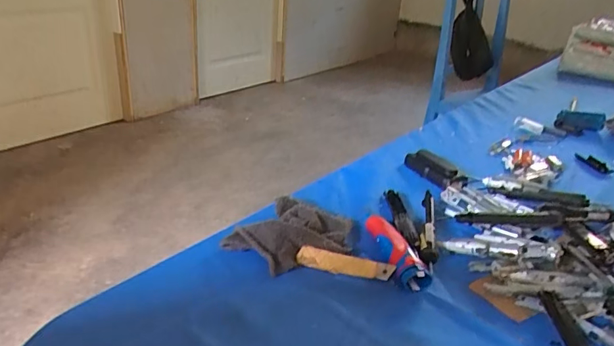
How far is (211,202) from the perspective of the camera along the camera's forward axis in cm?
187.7

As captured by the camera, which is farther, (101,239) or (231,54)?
(231,54)

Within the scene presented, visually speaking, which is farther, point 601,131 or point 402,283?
point 601,131

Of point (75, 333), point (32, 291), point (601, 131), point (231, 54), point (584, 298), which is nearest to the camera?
point (75, 333)

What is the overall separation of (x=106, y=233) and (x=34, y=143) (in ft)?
2.774

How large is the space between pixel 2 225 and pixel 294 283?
1574 mm

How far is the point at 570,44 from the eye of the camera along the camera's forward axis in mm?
1495

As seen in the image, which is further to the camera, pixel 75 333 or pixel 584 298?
pixel 584 298

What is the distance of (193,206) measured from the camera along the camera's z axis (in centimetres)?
184.3

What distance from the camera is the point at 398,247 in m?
0.549

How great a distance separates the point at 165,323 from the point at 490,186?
50.6 centimetres

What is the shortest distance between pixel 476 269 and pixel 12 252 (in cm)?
152.9

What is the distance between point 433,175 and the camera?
2.479 ft

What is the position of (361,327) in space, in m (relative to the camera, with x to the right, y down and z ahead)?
(0.053, 0.152, 0.473)

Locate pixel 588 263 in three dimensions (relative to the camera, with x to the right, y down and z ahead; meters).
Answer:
(0.316, 0.101, 0.540)

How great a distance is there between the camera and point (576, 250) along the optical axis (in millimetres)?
560

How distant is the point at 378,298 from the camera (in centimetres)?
51.1

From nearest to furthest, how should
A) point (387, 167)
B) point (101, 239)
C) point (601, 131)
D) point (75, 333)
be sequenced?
point (75, 333)
point (387, 167)
point (601, 131)
point (101, 239)

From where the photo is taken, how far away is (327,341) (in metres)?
0.453

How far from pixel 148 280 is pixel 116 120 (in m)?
2.080

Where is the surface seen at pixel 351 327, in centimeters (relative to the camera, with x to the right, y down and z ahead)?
(4.3, 15.2, 47.2)

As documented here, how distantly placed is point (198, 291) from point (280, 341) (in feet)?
0.365

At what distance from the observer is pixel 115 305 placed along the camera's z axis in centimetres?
48.7
